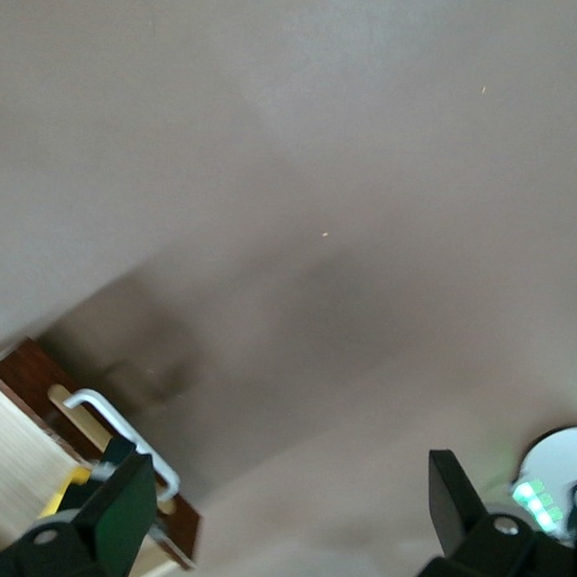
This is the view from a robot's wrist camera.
To get my fingers lined up with the white handle, which way and how far do I move sideways?
Answer:
0.248 m left.
How far should the end effector advance along its axis to be level with the white handle?
Answer:
~0.336 m.
